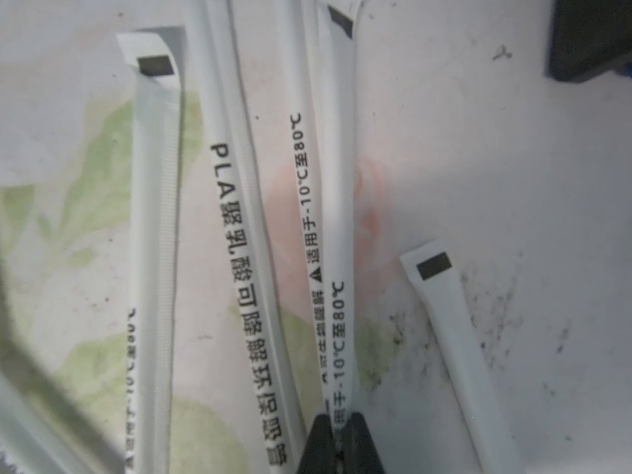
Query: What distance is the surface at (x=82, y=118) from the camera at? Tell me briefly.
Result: The surface at (x=82, y=118) sits about 102 millimeters away.
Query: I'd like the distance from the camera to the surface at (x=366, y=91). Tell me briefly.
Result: Depth: 98 millimeters.
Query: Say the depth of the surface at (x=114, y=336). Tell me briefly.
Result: Looks like 101 millimeters.
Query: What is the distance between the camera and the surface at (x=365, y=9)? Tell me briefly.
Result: About 97 millimeters from the camera.
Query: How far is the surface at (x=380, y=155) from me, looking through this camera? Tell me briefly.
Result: The camera is 98 millimeters from the surface at (x=380, y=155).
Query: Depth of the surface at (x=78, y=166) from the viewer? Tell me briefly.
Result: It's about 102 millimeters away.
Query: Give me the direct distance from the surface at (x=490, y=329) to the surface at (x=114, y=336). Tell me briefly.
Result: The distance is about 119 millimeters.
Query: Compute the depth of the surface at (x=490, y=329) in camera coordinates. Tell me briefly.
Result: Looks like 97 millimeters.
